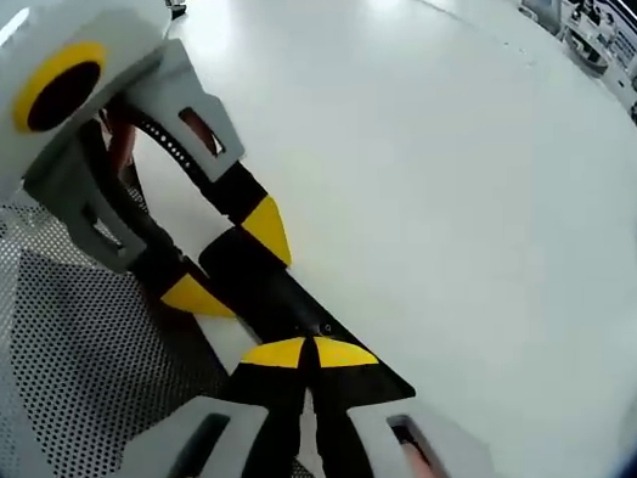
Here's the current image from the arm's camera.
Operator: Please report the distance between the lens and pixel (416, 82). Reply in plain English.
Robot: Pixel (416, 82) sits about 22.5 centimetres away.
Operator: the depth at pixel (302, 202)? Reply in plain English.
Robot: Estimated at 17.8 centimetres.
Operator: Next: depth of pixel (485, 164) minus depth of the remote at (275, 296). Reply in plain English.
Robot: That's about 4.3 centimetres.
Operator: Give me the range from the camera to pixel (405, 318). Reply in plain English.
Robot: 15.0 centimetres from the camera.
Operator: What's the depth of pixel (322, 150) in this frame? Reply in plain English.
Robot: 19.4 centimetres or so.
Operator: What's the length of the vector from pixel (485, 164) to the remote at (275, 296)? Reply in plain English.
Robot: roughly 20.4 centimetres
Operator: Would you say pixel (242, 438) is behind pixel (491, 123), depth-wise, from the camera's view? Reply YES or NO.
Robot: NO
